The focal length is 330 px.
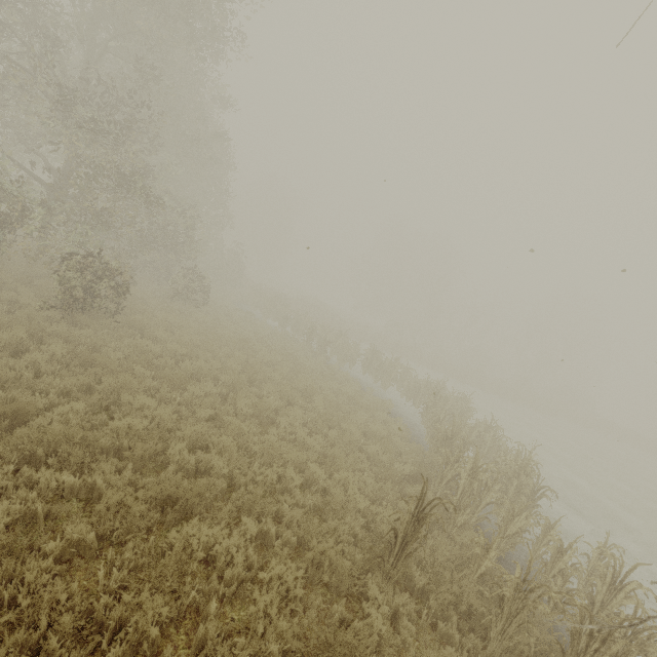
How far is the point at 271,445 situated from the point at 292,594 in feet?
12.6

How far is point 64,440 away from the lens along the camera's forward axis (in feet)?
17.7

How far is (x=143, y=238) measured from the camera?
660 inches

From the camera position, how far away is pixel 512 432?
71.0ft

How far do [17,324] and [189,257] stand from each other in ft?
38.4

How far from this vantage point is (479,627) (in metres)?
5.21

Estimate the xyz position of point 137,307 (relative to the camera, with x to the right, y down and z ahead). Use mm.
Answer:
(-8565, -941, 14695)

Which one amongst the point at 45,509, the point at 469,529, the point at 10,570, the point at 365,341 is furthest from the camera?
the point at 365,341

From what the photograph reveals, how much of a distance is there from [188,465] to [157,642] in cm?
289

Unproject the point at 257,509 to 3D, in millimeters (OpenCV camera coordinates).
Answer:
(-1203, 3055, 5539)

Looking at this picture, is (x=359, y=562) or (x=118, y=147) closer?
(x=359, y=562)

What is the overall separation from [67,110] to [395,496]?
56.6 feet

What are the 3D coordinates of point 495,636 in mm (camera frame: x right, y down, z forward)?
(2521, 4662, 4965)

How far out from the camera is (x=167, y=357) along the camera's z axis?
31.6ft

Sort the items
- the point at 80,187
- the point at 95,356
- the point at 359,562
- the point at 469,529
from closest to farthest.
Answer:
1. the point at 359,562
2. the point at 469,529
3. the point at 95,356
4. the point at 80,187

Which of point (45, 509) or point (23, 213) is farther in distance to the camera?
point (23, 213)

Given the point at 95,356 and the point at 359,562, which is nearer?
the point at 359,562

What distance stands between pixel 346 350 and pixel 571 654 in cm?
1577

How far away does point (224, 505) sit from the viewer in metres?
5.89

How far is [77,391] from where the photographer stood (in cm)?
720

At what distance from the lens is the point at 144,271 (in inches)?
800

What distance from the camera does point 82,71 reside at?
555 inches

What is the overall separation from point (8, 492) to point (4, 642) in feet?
6.68
